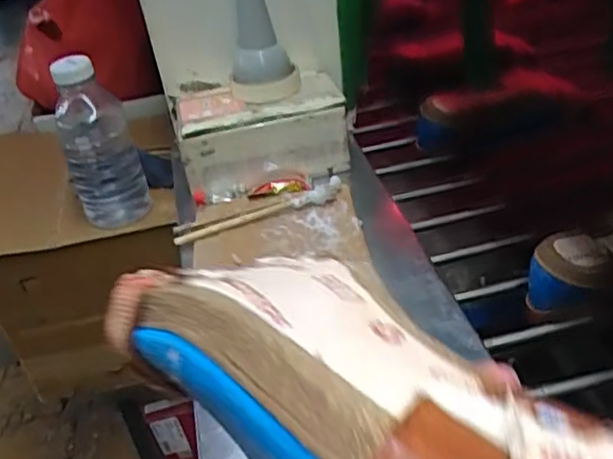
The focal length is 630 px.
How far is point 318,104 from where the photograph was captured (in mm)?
718

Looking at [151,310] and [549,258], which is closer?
[151,310]

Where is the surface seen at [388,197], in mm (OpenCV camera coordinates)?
(97, -38, 745)

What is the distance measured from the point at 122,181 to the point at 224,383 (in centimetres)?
76.1

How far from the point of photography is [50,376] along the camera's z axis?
99.1cm

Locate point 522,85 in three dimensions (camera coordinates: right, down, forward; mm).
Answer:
(279, -186, 811)

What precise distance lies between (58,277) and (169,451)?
47.5 cm

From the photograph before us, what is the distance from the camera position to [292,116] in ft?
2.292

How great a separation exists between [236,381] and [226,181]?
57.1 cm

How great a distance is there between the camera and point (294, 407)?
0.498 feet

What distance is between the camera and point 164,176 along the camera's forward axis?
102.1 centimetres

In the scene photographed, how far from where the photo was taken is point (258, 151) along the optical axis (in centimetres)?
71.0

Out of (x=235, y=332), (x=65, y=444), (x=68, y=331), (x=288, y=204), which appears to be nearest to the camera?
(x=235, y=332)

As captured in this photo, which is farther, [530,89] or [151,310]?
[530,89]

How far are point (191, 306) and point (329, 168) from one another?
0.575 meters

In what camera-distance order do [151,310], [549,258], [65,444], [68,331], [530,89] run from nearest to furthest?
1. [151,310]
2. [549,258]
3. [530,89]
4. [68,331]
5. [65,444]

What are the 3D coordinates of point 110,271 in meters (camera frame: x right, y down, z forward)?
(-0.286, 0.062, 0.915)

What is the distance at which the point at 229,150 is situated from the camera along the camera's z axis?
2.297 feet

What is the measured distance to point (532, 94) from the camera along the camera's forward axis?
833mm

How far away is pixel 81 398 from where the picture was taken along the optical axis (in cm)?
150.4

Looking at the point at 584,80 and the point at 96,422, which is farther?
the point at 96,422

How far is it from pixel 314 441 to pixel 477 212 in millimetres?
642

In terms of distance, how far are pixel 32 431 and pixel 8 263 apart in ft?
2.580
